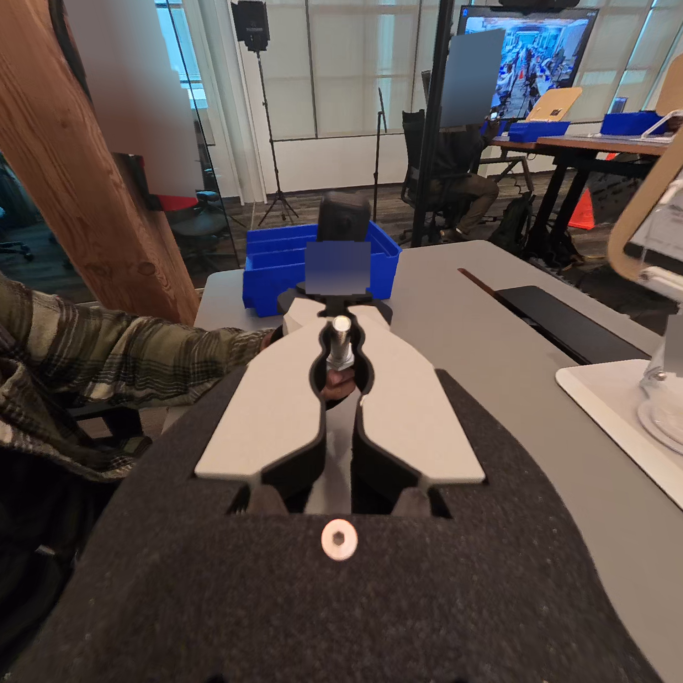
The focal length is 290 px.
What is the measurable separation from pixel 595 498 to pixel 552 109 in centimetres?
298.2

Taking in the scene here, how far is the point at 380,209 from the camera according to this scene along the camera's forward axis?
3919mm

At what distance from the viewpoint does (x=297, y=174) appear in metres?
4.59

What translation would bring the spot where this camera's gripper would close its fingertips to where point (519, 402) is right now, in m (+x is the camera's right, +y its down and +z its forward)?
(0.230, 0.088, 0.226)

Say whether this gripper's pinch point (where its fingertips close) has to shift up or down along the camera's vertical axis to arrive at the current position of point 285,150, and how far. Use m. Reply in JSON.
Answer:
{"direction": "up", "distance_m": 2.906}

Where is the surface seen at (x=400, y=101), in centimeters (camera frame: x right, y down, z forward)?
(90.8, -368.2, 439.1)

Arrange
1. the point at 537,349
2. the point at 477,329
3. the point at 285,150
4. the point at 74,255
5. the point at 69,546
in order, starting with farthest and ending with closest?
1. the point at 285,150
2. the point at 74,255
3. the point at 477,329
4. the point at 537,349
5. the point at 69,546

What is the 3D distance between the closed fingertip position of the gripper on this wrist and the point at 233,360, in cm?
22.3

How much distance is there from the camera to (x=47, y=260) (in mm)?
2826

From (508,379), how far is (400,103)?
18.070 feet

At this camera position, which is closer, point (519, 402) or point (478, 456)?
point (478, 456)

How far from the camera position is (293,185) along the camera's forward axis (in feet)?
15.30

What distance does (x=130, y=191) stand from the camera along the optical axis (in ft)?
2.00

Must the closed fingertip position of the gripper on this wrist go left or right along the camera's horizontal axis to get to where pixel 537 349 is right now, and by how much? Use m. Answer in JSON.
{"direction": "right", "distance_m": 0.307}

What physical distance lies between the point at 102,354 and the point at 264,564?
1.384ft

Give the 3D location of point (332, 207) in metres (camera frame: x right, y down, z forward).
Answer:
(-0.008, -0.114, 0.245)

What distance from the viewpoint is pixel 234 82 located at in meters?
3.71

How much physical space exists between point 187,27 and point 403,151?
3.21 metres

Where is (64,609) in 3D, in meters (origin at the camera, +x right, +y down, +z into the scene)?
(-0.043, 0.041, 0.044)

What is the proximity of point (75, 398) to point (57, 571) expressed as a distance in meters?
0.19

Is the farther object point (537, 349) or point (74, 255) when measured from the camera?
point (74, 255)

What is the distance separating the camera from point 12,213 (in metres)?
3.13

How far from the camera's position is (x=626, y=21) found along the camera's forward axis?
428.8 centimetres

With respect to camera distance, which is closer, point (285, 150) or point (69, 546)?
point (69, 546)

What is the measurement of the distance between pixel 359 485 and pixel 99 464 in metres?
0.31

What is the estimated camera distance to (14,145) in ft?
1.69

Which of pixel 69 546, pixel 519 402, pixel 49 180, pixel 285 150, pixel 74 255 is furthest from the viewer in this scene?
pixel 285 150
